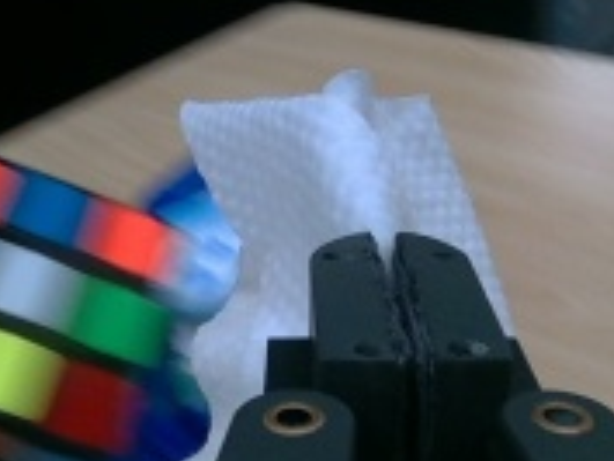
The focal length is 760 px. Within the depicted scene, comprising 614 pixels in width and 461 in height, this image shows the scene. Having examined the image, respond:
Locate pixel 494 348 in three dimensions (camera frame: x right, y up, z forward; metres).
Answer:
(0.019, -0.012, 0.076)

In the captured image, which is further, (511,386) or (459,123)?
(459,123)

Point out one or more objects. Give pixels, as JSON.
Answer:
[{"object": "white tissue", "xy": [334, 175]}]

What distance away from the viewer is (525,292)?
344 mm

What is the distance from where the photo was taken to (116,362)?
15.0cm

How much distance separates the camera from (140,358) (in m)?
0.151

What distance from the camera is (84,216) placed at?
15.9 centimetres

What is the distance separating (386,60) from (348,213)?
1.605 ft

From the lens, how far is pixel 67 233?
156mm

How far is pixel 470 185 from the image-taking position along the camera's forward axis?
42.7 cm

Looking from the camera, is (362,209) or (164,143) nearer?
(362,209)

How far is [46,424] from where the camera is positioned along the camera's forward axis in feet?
0.458

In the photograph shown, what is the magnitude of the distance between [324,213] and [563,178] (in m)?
0.327

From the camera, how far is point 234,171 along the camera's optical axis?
0.476ft

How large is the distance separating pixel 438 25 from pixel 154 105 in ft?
3.566

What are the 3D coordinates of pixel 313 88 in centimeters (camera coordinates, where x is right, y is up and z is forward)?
(0.6, 10.6, 56.5)

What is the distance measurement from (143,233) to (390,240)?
0.070 m

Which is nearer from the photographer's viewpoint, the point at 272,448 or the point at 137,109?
the point at 272,448
